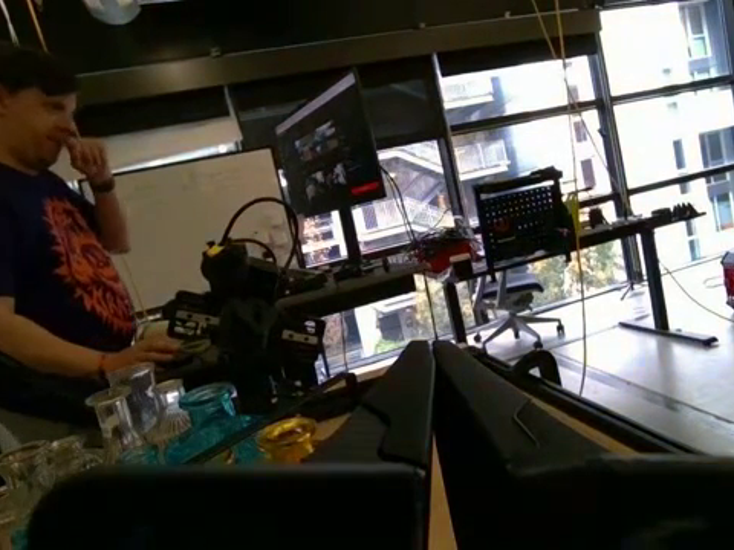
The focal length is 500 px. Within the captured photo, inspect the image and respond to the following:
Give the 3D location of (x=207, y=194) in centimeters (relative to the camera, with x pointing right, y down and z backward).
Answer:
(-95.8, -48.2, -302.0)

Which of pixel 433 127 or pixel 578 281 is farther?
pixel 578 281

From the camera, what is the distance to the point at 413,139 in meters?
3.262

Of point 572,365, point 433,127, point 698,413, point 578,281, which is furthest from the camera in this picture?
point 578,281

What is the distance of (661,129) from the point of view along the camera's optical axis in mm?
3731

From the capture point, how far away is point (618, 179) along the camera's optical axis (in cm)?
366.3

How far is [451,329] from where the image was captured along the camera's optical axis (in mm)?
3017

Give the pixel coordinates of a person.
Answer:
(32, 260)

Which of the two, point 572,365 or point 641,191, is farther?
point 641,191

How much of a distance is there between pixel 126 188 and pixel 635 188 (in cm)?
355.4

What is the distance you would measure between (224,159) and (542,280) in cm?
229.1

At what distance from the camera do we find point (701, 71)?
375.3cm

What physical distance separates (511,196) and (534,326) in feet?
4.826

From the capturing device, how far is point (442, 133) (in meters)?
3.299

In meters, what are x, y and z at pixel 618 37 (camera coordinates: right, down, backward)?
(1.863, -1.761, -3.586)

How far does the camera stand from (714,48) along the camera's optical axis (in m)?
3.754

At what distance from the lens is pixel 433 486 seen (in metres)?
0.510

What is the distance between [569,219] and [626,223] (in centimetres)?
27.6
